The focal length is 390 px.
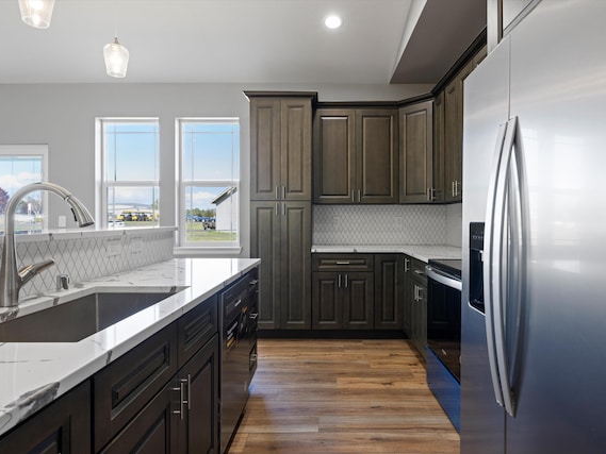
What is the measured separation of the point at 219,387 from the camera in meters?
1.82

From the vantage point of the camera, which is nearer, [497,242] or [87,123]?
[497,242]

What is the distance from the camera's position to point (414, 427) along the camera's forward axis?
7.43 ft

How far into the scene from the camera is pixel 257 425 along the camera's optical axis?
7.60ft

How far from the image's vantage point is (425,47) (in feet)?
11.6

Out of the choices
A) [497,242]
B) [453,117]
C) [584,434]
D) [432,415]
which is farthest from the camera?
[453,117]

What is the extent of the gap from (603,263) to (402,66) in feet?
12.2

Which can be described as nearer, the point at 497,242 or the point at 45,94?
the point at 497,242

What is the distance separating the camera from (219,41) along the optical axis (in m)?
4.06

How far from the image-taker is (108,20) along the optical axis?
3894 mm

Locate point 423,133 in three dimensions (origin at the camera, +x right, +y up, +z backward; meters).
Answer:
(1.23, 0.96, -3.91)

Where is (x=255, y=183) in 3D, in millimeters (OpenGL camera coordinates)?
(-493, 452, -4028)

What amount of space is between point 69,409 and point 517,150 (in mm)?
1243

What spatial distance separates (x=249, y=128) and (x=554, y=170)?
3.65m

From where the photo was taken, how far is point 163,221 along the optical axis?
15.5 ft

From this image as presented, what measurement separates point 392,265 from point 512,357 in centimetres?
288

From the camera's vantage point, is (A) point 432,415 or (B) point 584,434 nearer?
(B) point 584,434

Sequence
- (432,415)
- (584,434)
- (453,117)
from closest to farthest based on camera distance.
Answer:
1. (584,434)
2. (432,415)
3. (453,117)

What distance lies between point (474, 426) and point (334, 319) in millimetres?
2558

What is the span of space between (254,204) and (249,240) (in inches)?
17.1

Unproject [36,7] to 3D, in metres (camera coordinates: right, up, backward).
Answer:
(-1.45, 1.20, -2.16)

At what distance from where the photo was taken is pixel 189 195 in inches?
188

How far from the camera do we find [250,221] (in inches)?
158
